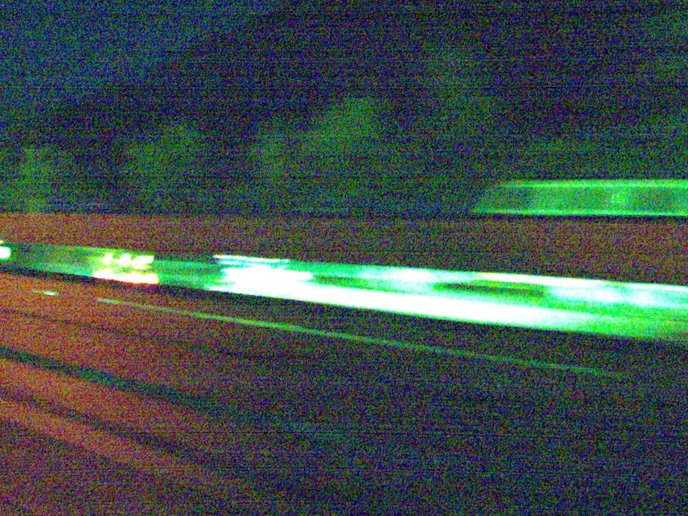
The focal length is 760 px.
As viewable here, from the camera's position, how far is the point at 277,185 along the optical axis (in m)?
34.4

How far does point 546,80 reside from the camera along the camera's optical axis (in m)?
81.4

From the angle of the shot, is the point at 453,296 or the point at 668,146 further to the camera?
the point at 668,146

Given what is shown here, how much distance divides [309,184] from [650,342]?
31.0 meters

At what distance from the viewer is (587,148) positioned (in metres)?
26.5

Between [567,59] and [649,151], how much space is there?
58624mm

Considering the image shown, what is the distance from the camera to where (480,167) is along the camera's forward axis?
28118mm

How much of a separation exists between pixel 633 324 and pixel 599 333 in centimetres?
8

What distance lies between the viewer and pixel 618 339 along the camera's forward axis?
6.28 ft

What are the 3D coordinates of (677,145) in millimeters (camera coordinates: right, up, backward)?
(10367, 3504, -24950)

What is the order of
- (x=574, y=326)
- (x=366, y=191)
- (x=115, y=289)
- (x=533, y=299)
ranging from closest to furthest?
(x=574, y=326), (x=533, y=299), (x=115, y=289), (x=366, y=191)

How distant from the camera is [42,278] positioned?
33.6ft

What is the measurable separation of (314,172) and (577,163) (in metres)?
11.2

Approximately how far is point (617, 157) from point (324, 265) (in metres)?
12.6

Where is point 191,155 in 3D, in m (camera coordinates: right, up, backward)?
(-7.91, 5.15, -38.05)

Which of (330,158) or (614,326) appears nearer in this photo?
(614,326)

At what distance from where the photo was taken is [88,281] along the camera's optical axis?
10511mm

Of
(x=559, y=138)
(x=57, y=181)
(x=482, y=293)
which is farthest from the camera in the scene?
(x=57, y=181)

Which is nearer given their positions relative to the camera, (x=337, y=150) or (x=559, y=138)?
(x=559, y=138)

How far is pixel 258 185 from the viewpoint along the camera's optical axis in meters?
36.1

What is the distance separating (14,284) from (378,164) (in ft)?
78.2

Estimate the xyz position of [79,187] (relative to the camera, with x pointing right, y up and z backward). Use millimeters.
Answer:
(-16300, 4191, -44873)

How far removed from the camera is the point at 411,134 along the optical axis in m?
31.5
